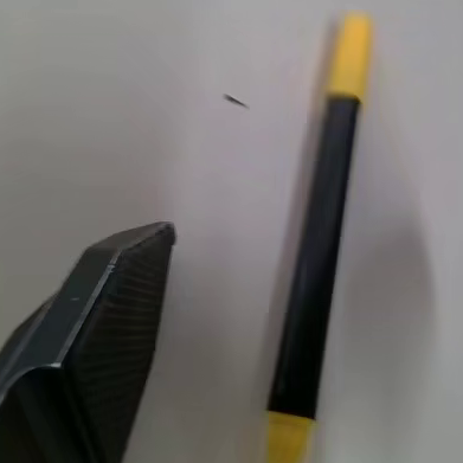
Query: Sweeping a ruler's edge top-to-bottom across the picture, which object does it meet first, the marker at (294, 398) or the small yellow plastic cap at (352, 58)?
A) the small yellow plastic cap
B) the marker
Result: A)
Query: In a top-to-bottom list of what's in the photo, would the small yellow plastic cap at (352, 58) be placed ahead of the marker at (294, 398)?
A) yes
B) no
Result: A)
Query: Would the small yellow plastic cap at (352, 58) be cut away before the middle if you cropped the photo bit by bit from its right side?
A) no
B) yes
Result: B)
